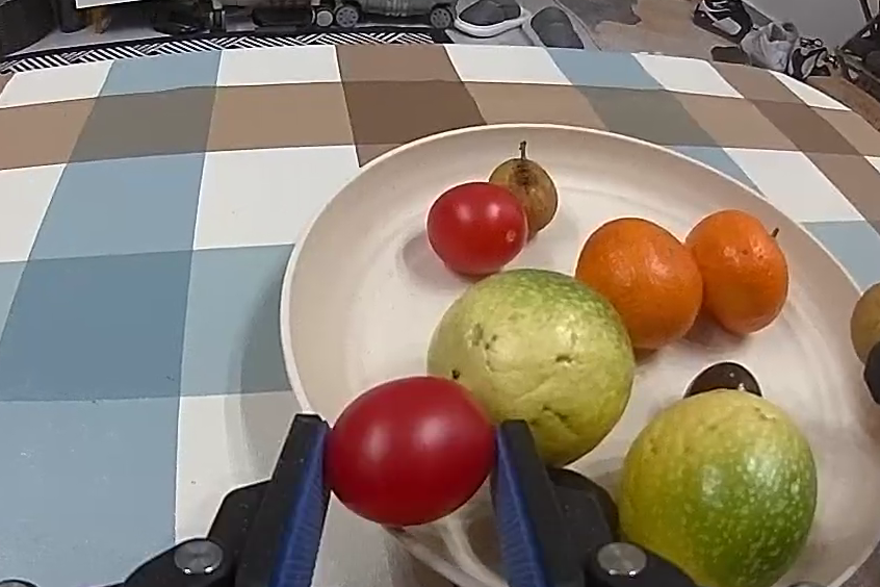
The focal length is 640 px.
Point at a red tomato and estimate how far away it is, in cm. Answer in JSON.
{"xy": [475, 228], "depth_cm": 19.9}
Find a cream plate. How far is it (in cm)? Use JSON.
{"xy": [366, 285], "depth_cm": 20.2}
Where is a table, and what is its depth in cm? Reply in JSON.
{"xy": [13, 296], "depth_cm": 19.3}
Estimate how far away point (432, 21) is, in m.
1.55
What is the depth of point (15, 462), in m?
0.15
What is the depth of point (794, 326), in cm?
20.6
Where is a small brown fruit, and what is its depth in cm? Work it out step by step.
Location: (527, 186)
Edge pixels: (506, 161), (552, 221)
Size in pixels = √((552 - 506)² + (221 - 161)²) = 76 px
Physical size ≈ 2.6 cm
Distance = focal length · physical size / size in pixels = 640 · 2.6 / 76 = 21.9 cm
